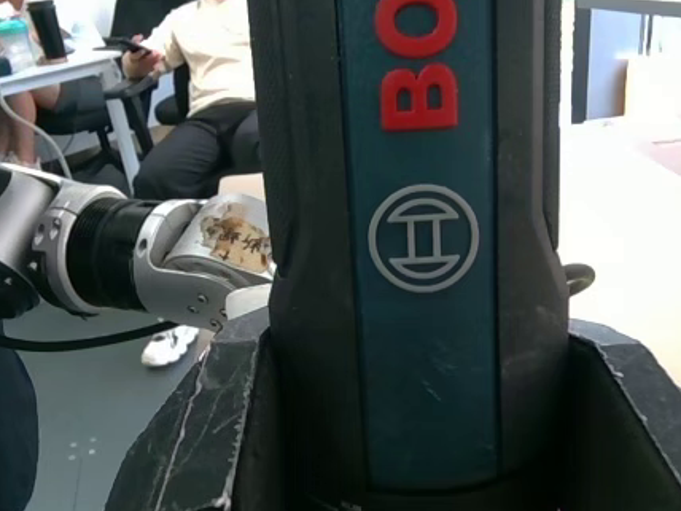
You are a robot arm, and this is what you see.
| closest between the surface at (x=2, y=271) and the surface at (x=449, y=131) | the surface at (x=449, y=131) |
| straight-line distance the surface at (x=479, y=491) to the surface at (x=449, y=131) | 4.3 cm |
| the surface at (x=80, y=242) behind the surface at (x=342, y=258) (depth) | 22.5 cm |
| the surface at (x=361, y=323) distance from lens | 7.0 cm |
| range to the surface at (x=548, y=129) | 6.8 cm |
